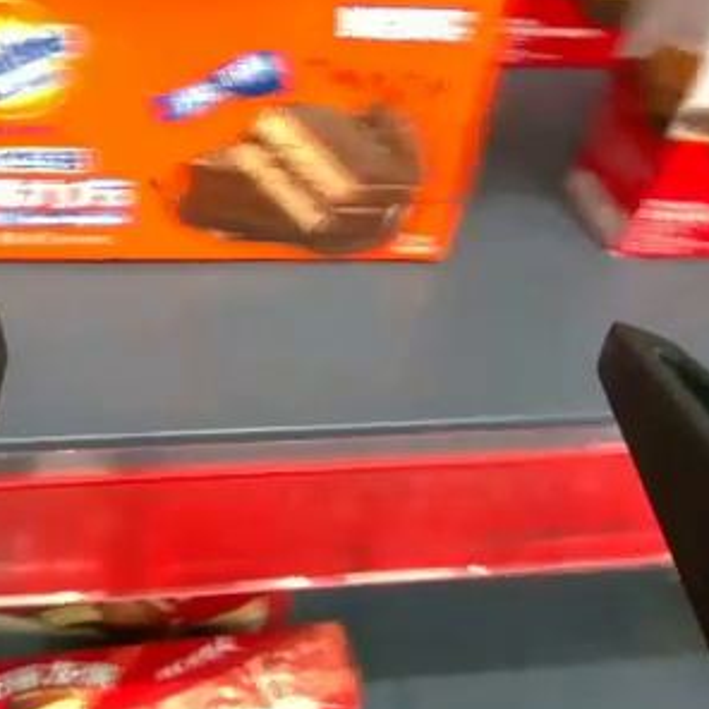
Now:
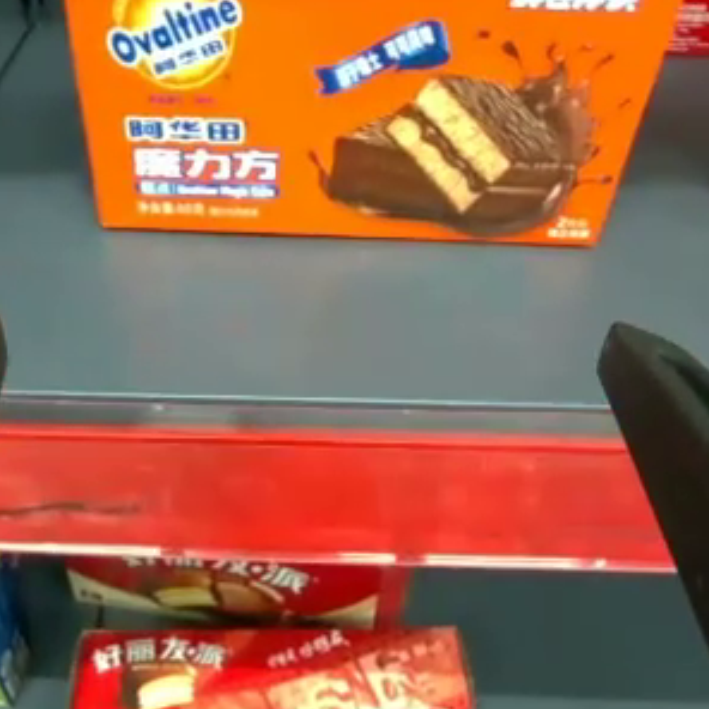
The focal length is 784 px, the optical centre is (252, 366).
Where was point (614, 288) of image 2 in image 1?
[464, 300]
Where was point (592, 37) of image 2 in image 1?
[420, 65]
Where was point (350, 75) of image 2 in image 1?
[188, 103]
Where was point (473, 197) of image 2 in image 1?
[321, 218]
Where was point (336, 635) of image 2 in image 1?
[222, 642]
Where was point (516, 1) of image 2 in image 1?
[345, 31]
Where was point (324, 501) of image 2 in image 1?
[186, 535]
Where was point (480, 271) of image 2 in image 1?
[330, 291]
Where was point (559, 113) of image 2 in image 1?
[396, 137]
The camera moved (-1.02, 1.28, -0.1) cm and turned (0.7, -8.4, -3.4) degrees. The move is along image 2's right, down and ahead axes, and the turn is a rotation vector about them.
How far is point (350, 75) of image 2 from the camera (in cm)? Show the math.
Same point in image 1: (188, 103)
Lens distortion: small
Corrected for the turn = (188, 103) rotated by (-0.7, 8.4, 3.4) degrees = (318, 114)
Parallax in y = 114 - 75 = 39 px
Pixels from centre = 114 - 366 = -252 px
Depth = (focal length · move down - pixels from centre · move ahead) / parallax = (784 · 1.28 - (-252) · (-0.1)) / 39 = (1003.52 - 25.2) / 39 = 978.32 / 39 = 25.1 cm
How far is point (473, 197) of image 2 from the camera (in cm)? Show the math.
Same point in image 1: (321, 218)
Lens distortion: small
Corrected for the turn = (321, 218) rotated by (-0.7, 8.4, 3.4) degrees = (448, 232)
Parallax in y = 232 - 197 = 35 px
Pixels from centre = 232 - 366 = -134 px
Depth = (focal length · move down - pixels from centre · move ahead) / parallax = (784 · 1.28 - (-134) · (-0.1)) / 35 = (1003.52 - 13.4) / 35 = 990.12 / 35 = 28.3 cm
